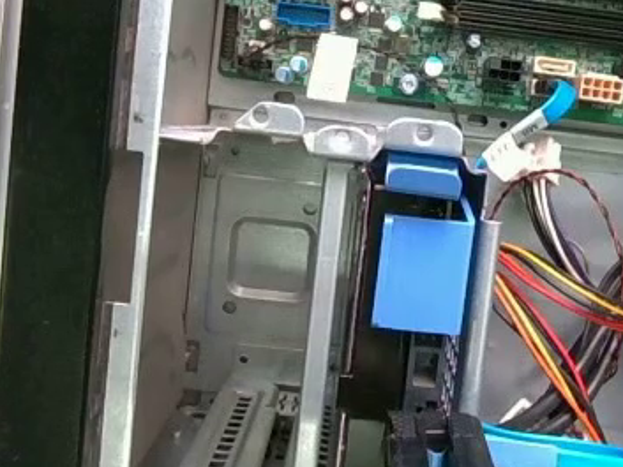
real distance the point at (x=532, y=385) to the point at (x=60, y=44) ... 10.1 in
lens-to-point at (x=532, y=385) distance ... 12.5 in
the point at (x=60, y=44) observed depth ... 5.4 in
the point at (x=50, y=71) → the point at (x=156, y=62) length ... 0.8 in
